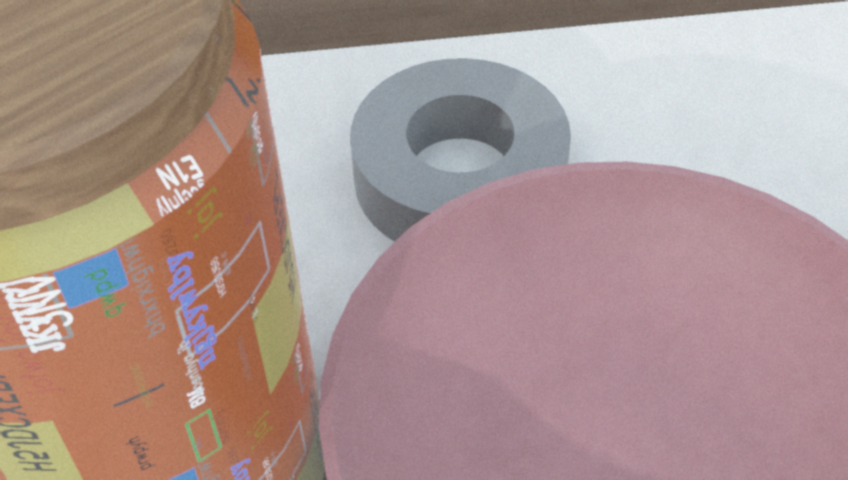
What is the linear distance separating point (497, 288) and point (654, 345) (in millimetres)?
45

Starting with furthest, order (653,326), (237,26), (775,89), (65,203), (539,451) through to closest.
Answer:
(775,89) > (653,326) > (539,451) > (237,26) > (65,203)

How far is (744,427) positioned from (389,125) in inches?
5.22

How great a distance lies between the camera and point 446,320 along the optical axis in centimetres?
30.8

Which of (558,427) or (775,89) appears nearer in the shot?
(558,427)

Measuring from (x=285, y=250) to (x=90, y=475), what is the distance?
0.179ft

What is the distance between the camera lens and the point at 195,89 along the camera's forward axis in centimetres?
17.6

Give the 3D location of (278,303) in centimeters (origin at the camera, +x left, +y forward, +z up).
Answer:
(2.8, 22.5, -1.2)

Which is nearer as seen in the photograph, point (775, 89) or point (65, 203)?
point (65, 203)

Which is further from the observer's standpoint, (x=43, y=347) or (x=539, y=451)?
(x=539, y=451)

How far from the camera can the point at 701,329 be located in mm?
314

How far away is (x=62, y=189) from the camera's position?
0.544 feet

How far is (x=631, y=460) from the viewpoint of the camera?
0.293 m

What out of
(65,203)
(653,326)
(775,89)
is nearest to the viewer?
(65,203)

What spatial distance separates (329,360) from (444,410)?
1.53 inches

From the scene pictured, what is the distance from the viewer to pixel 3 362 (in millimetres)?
185

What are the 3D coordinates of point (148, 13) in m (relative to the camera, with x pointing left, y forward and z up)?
(0.041, 0.177, 0.034)

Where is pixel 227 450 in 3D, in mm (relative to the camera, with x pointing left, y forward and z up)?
(39, 230, -41)

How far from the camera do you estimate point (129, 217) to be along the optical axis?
0.175 m

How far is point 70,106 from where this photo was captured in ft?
0.538

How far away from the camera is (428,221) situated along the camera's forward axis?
0.303 meters

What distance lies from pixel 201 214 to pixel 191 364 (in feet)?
0.109

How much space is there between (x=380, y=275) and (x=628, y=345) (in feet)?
0.236
